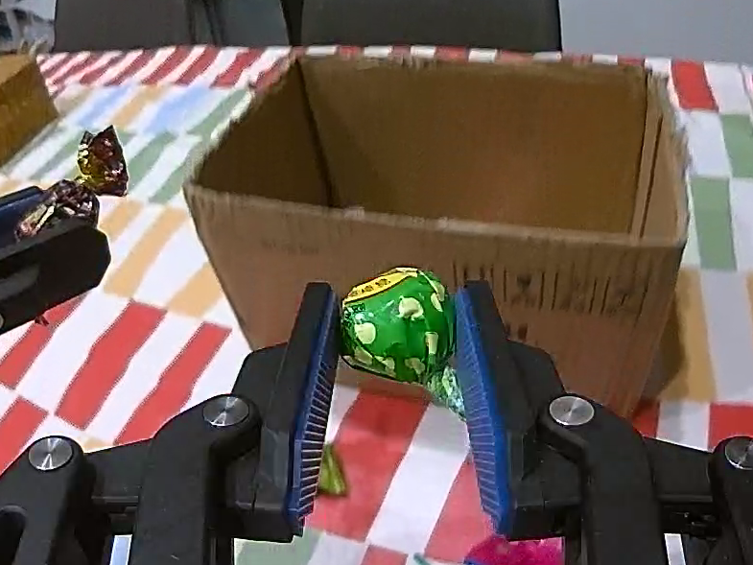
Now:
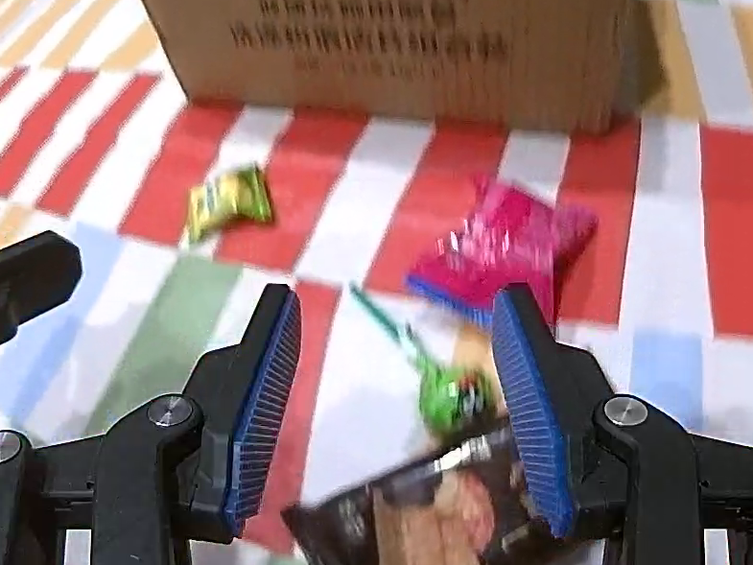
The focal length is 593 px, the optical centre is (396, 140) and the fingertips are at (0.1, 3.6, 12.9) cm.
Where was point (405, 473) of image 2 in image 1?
out of view
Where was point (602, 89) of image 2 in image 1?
[632, 392]
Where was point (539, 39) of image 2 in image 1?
[583, 373]
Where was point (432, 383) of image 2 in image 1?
out of view
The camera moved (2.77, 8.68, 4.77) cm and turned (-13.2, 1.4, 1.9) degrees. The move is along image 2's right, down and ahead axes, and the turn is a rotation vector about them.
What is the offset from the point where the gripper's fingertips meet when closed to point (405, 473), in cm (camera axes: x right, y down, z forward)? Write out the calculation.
In image 1: out of view, so can't triangulate
Depth ~ 17.1 cm
Right of the camera ~ 0.3 cm
Down from the camera ~ 10.8 cm
Offset = (right, down, depth) - fingertips = (0.3, 10.8, 17.1) - (0.1, 3.6, 12.9) = (0.2, 7.2, 4.2) cm
Between the fingers? no
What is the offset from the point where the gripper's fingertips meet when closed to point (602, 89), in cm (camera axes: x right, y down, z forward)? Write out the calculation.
In image 1: (632, 392)
Lens distortion: too large to triangulate
Depth ~ 24.7 cm
Right of the camera ~ 9.0 cm
Down from the camera ~ -2.2 cm
Offset = (right, down, depth) - fingertips = (9.0, -2.2, 24.7) - (0.1, 3.6, 12.9) = (8.9, -5.8, 11.8) cm
Between the fingers? no
